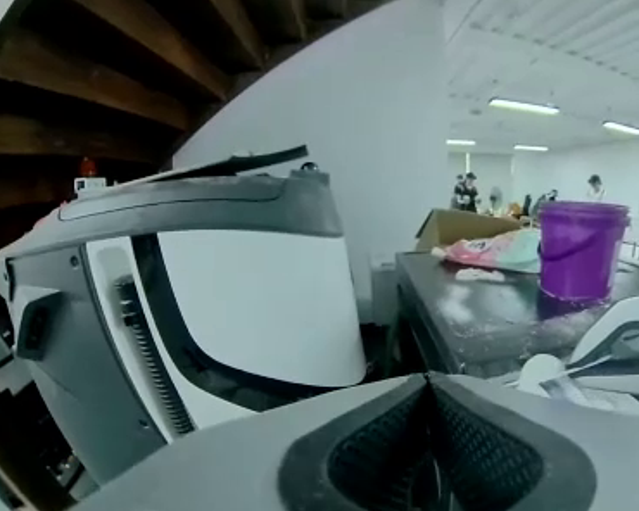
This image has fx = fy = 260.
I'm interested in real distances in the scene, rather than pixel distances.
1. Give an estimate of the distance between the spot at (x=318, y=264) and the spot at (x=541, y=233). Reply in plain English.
The Euclidean distance from the spot at (x=318, y=264) to the spot at (x=541, y=233) measures 38.5 cm.
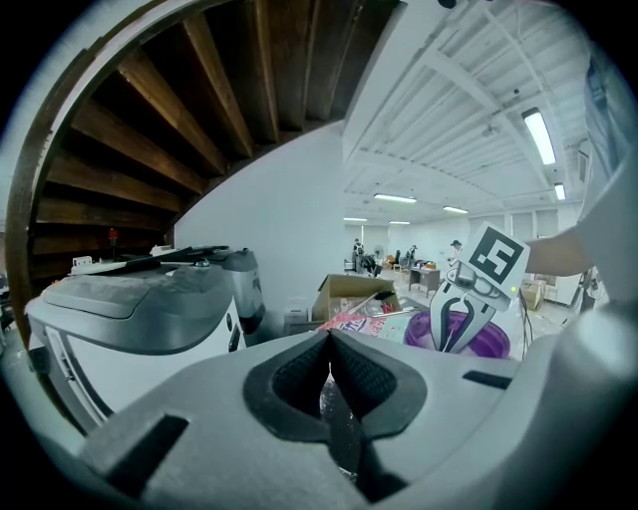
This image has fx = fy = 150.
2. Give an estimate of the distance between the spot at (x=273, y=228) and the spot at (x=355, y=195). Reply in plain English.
The Euclidean distance from the spot at (x=273, y=228) to the spot at (x=355, y=195) measures 307.4 cm.
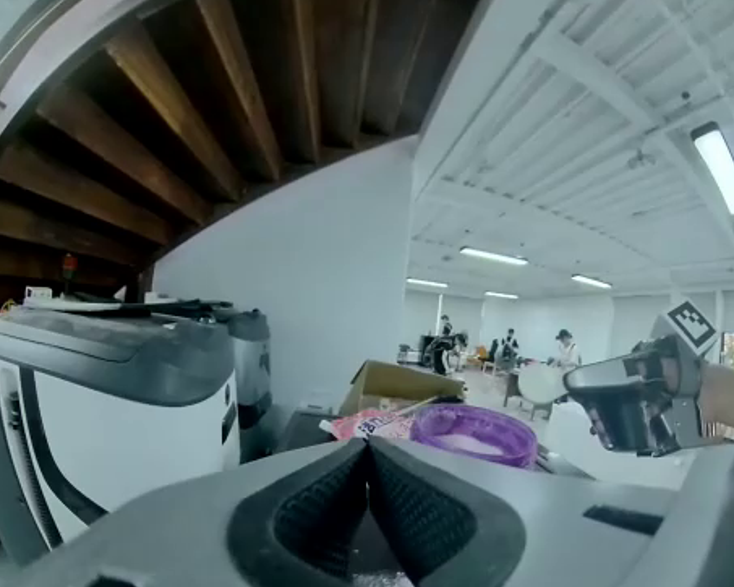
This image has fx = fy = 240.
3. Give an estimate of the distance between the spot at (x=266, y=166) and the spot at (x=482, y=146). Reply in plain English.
The Euclidean distance from the spot at (x=266, y=166) to the spot at (x=482, y=146) measures 165.9 cm.
